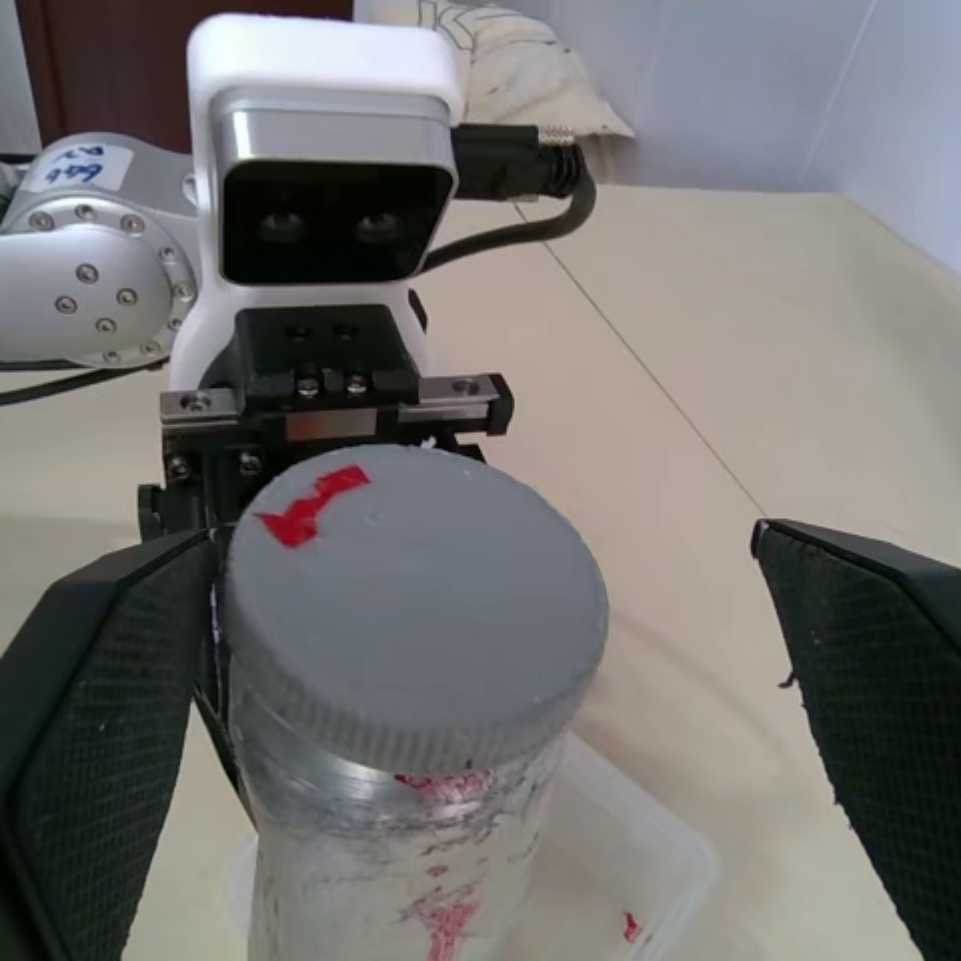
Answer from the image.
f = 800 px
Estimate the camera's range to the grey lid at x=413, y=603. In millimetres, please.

Around 92 millimetres.

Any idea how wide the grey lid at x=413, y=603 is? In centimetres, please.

4.5 centimetres, roughly.

